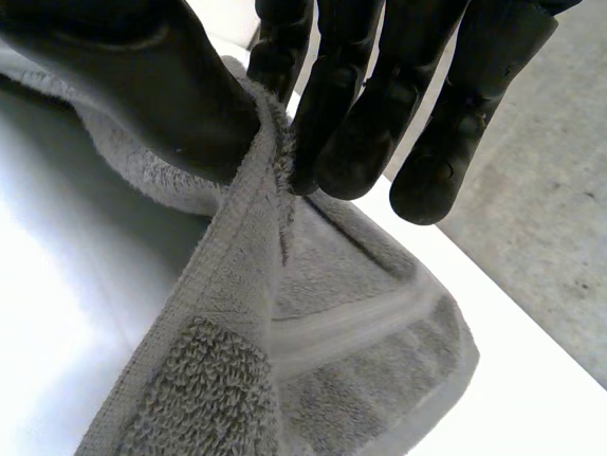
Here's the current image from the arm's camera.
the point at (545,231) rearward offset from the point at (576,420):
0.14 m
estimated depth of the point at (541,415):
0.40 m
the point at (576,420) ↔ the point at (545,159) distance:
0.32 m
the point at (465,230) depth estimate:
0.63 m
